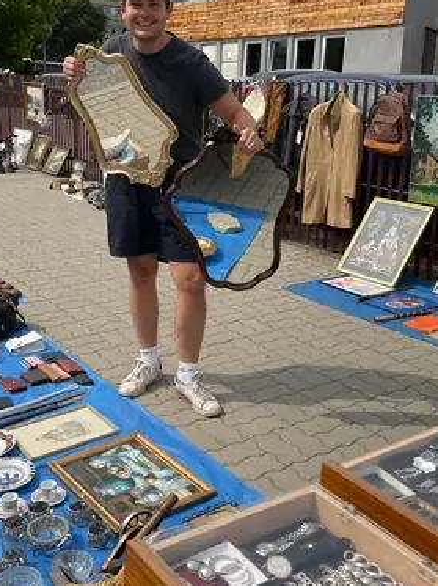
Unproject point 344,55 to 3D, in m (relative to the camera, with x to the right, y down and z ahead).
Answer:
(3.41, -6.46, 18.81)

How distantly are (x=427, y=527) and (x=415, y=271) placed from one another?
555cm

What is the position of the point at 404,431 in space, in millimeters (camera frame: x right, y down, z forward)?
(1042, 778, 3979)

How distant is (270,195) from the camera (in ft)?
12.3

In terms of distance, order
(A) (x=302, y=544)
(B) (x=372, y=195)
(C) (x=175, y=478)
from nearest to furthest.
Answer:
(A) (x=302, y=544) < (C) (x=175, y=478) < (B) (x=372, y=195)

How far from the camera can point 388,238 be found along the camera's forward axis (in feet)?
22.5

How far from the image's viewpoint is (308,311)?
5.93 metres

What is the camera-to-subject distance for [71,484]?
3150mm

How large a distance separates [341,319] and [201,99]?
110 inches

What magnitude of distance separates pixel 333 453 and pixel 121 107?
2.11 metres

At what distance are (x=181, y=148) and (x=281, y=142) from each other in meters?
4.46

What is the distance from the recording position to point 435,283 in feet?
21.7

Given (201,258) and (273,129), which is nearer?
(201,258)

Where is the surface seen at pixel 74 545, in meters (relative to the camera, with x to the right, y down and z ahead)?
(-0.59, 1.02, 2.80)

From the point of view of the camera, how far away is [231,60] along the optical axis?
892 inches

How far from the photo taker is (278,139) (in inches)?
309

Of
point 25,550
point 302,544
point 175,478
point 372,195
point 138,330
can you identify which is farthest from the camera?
point 372,195

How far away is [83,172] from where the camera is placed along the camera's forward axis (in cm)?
1151

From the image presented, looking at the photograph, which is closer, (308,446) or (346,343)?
(308,446)

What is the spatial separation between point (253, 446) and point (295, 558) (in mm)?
1929

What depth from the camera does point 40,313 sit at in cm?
548

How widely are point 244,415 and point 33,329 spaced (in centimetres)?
195

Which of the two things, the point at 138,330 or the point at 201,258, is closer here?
the point at 201,258
